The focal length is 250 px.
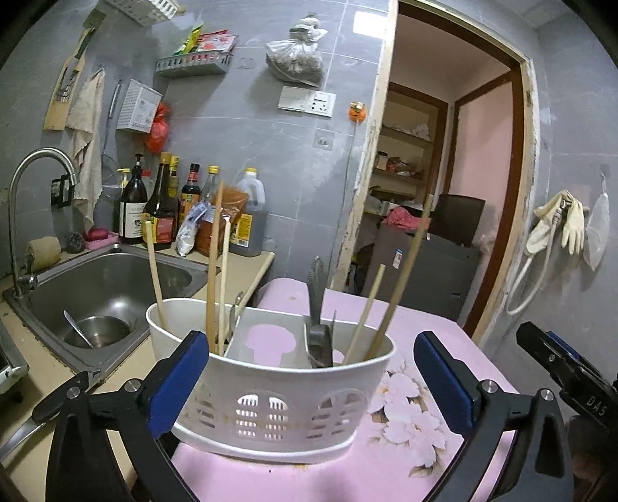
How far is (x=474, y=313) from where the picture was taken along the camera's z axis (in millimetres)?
921

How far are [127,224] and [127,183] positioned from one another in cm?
12.2

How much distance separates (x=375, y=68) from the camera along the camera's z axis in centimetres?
62.7

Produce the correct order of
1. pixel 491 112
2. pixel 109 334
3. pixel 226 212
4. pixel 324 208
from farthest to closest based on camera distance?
pixel 491 112 → pixel 324 208 → pixel 226 212 → pixel 109 334

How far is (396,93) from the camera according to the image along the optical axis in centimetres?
170.7

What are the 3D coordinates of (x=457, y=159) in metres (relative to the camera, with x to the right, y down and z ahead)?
(1.161, -0.730, 1.569)

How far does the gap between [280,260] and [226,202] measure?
259 mm

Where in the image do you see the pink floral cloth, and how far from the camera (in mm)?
(407, 453), 173 mm

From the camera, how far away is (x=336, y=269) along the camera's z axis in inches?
31.34

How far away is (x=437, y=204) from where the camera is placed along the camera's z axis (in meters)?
1.56

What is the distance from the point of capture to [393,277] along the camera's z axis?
1.24 m

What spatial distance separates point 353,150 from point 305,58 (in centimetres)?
32.8

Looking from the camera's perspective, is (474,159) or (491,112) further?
(474,159)

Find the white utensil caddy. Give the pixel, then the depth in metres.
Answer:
[276, 409], 0.138 metres

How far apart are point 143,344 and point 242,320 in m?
0.18

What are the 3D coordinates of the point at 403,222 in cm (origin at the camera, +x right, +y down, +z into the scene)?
(71.0, -21.9, 173.4)

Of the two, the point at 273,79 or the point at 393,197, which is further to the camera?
the point at 393,197

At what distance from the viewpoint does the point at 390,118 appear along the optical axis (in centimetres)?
184.9

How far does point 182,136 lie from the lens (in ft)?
2.30
